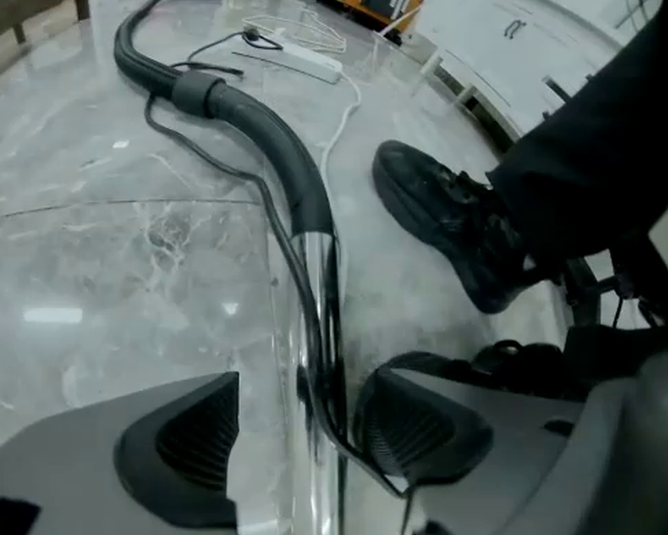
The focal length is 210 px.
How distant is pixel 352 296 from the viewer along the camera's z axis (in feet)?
0.596

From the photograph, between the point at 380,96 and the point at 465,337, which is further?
the point at 380,96

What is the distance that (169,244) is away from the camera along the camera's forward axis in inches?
5.01

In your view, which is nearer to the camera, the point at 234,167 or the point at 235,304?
the point at 235,304

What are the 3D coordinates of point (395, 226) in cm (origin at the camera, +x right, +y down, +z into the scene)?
(7.1, -4.8, 23.7)

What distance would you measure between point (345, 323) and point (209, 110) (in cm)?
24.9

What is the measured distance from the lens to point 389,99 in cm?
41.1

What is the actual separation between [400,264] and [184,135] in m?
0.264

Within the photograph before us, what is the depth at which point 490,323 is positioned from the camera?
0.261 meters

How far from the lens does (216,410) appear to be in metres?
0.057

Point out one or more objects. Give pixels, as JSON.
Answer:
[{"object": "thin black cable", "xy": [276, 217]}]

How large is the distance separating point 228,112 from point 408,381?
0.785ft

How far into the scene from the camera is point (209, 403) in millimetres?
54

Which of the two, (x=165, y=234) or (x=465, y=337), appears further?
(x=465, y=337)

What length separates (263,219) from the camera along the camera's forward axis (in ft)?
0.552

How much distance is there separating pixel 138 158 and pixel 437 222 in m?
0.313

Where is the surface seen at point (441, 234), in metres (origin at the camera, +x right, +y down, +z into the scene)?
(0.126, -0.039, 0.232)

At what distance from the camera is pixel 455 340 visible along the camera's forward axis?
22.0 centimetres
